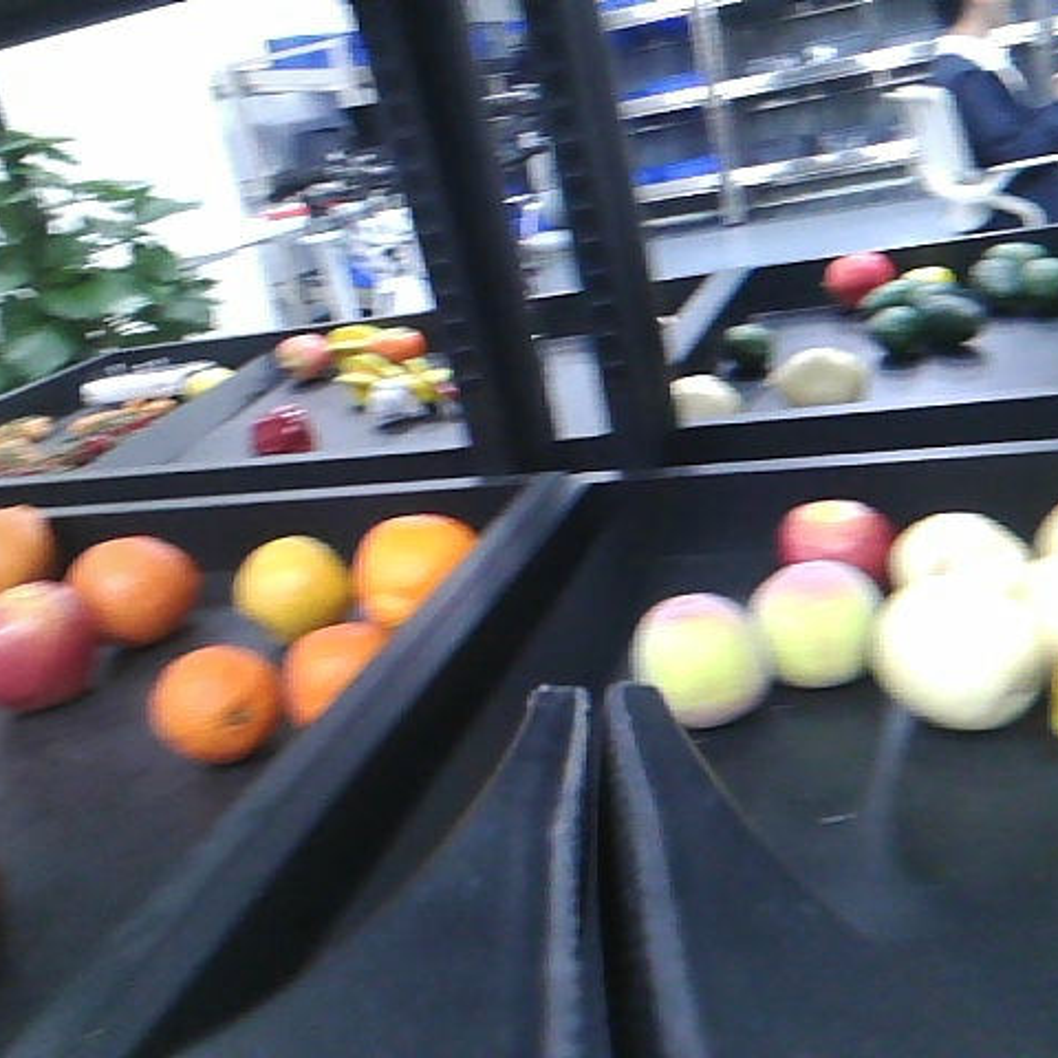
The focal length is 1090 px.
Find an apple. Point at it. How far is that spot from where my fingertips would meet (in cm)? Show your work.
Where the fingertips would meet: at (591, 768), depth: about 12.0 cm
Apple: at (27, 644), depth: about 80.5 cm
Forward = object depth - fingertip depth = 80.5 - 12.0 = 68.5 cm
Right of the fingertips: about -41.2 cm
Down from the fingertips: about 7.8 cm
Straight-line distance = sqrt(forward^2 + right^2 + down^2) = sqrt(68.5^2 + (-41.2)^2 + 7.8^2) = 80.3 cm
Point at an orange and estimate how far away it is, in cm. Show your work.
Position in the image: (212, 704)
Edges: (148, 704), (278, 704)
Span in the image = 278 - 148 = 130 px
True span: about 8.1 cm
Distance from the camera = focal length * true span / span in the image = 1090 * 8.1 / 130 = 67.9 cm
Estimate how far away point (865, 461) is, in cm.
81.2
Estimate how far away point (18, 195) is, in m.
2.703
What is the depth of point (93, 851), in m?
0.646
